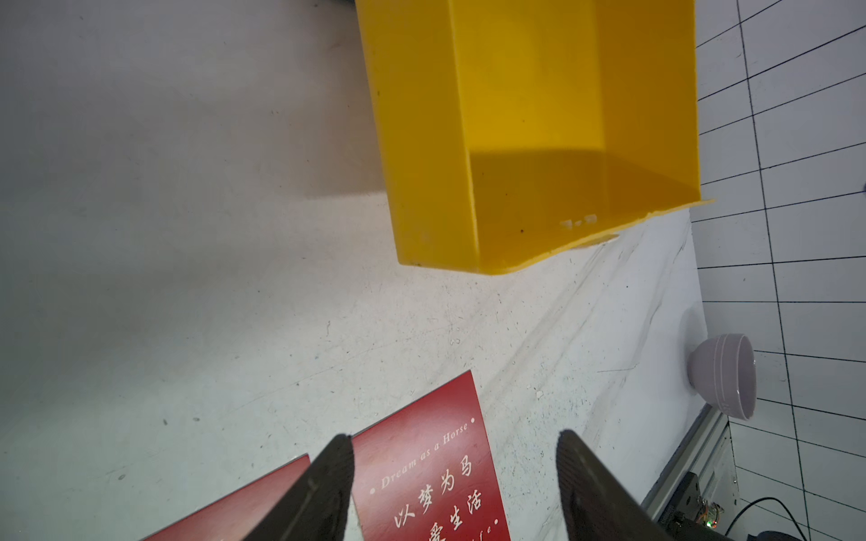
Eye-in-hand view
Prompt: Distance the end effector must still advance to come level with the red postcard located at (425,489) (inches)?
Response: 2.1 in

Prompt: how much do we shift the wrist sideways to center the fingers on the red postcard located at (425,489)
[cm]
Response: left: 1.2 cm

